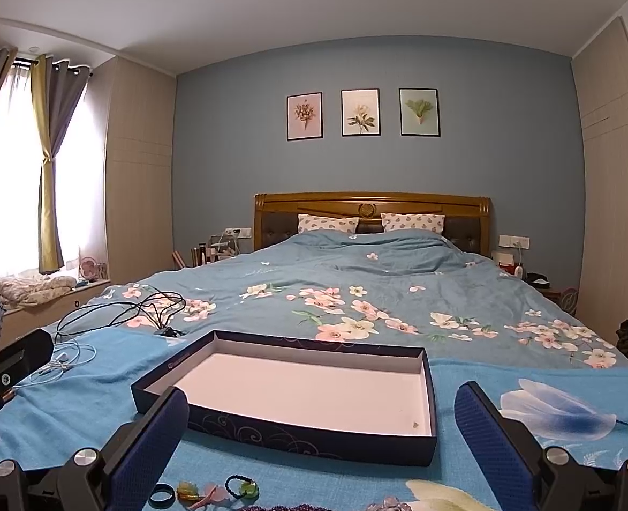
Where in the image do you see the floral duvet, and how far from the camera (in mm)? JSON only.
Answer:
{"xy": [372, 291], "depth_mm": 1074}

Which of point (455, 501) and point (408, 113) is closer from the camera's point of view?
point (455, 501)

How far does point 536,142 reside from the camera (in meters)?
1.979

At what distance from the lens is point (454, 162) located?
220.5 centimetres

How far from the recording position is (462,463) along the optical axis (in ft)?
0.693

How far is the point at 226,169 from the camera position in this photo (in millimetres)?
2747

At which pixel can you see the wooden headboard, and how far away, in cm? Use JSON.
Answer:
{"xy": [372, 208], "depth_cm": 234.0}

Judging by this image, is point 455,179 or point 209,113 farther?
point 209,113

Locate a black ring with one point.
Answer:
(160, 496)

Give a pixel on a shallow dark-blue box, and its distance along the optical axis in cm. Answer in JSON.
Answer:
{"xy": [297, 438], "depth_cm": 23.7}

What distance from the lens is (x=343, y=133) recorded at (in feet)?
7.939

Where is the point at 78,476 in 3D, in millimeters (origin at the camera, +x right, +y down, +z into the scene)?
(-53, 46, 46)

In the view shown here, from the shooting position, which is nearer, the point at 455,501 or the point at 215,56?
the point at 455,501

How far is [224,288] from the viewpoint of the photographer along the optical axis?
1.184 metres

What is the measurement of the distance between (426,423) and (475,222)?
7.054ft

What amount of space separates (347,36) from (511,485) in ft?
9.626

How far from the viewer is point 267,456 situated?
236 millimetres

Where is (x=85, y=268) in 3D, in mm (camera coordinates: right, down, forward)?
(-1846, 47, 2203)

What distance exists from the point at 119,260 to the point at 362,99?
2.302 meters

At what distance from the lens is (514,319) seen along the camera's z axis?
859 mm

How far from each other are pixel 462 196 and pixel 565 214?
0.868 metres
